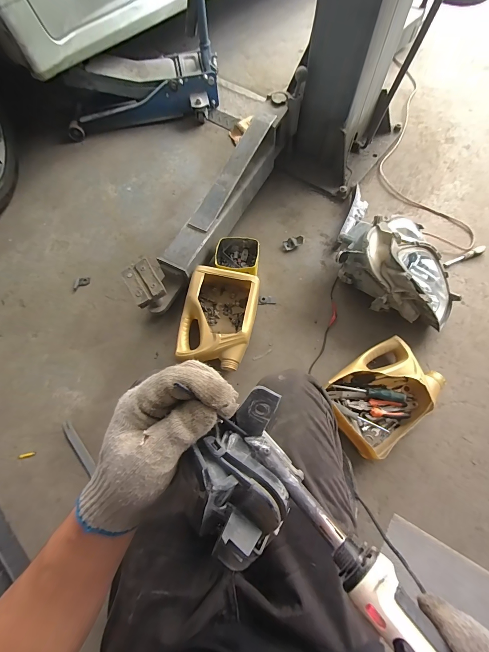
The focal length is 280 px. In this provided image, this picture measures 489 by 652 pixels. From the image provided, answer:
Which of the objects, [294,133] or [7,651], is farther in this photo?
[294,133]

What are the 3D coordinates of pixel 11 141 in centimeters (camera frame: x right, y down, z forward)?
(-89.7, -70.8, 108.4)

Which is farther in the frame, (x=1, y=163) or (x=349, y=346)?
(x=1, y=163)

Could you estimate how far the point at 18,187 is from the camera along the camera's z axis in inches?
43.92

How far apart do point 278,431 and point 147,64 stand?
1.568 m

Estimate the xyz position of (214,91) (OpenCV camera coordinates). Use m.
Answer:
(-0.132, -1.015, 1.222)

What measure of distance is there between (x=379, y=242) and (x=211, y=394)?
29.22 inches

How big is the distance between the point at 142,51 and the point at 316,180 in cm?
91.2

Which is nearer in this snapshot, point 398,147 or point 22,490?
point 22,490

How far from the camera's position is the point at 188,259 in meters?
0.839

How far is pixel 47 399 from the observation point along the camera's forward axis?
815mm

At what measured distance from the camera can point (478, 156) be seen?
114.6cm

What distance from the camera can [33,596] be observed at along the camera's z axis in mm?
227

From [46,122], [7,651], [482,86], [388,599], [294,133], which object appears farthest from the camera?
[482,86]

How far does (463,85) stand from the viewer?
1.325 metres

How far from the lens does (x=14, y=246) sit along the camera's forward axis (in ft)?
3.322

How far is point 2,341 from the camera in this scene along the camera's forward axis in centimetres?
87.0

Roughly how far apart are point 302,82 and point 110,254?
34.35 inches

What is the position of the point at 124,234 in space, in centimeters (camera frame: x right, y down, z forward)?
(-44.0, -33.7, 103.6)

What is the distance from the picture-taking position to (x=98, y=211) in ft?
3.470

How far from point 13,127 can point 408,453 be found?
1.747m

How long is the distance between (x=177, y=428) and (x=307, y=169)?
3.795 feet

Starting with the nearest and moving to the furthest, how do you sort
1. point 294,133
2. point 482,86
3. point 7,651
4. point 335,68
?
point 7,651
point 335,68
point 294,133
point 482,86
